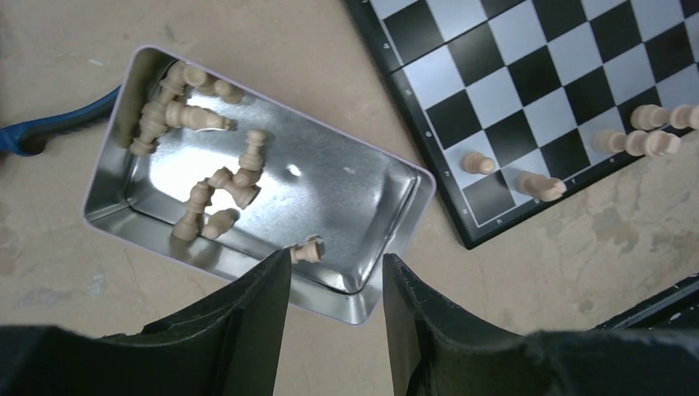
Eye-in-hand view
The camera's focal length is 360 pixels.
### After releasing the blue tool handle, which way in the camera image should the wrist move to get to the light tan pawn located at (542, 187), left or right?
Right.

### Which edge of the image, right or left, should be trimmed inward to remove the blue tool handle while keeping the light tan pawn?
Left.

